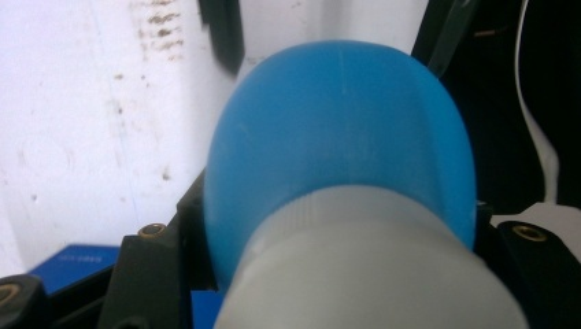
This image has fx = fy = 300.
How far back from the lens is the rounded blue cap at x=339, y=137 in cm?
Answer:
7.5 cm
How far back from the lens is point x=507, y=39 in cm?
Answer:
31.4 cm
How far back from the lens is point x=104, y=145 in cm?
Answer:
29.7 cm
